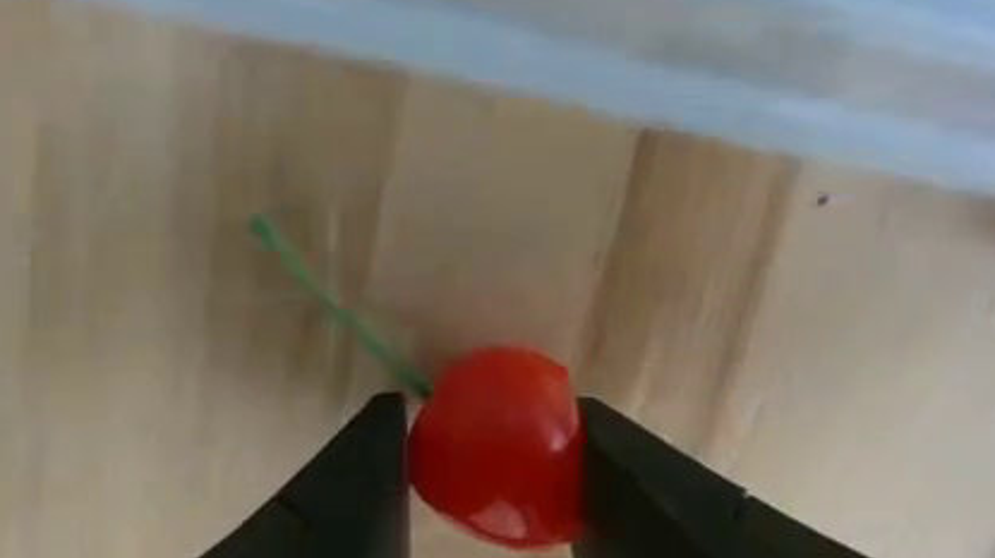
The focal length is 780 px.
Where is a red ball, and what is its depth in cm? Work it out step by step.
Location: (495, 441)
Endpoints: (496, 348), (496, 542)
Span in pixels = 542 - 348 = 194 px
Physical span ≈ 2.5 cm
Distance = focal length × physical span / span in pixels = 780 × 2.5 / 194 = 10.1 cm
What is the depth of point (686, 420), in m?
0.120
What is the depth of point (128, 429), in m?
0.113
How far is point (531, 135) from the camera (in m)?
0.103
